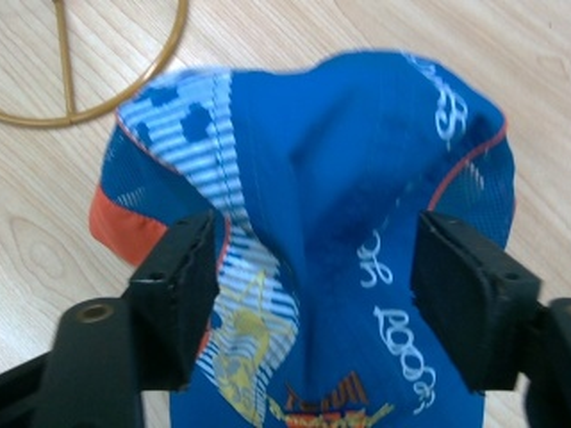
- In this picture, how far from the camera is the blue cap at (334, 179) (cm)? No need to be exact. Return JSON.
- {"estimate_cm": 11}
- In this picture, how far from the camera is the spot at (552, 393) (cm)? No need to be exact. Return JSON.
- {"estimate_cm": 6}
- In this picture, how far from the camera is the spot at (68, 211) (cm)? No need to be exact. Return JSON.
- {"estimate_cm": 21}
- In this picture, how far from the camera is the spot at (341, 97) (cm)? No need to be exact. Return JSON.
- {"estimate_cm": 11}
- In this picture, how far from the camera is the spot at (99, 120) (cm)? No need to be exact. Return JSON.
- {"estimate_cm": 22}
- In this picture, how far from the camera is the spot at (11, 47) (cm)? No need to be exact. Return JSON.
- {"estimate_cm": 23}
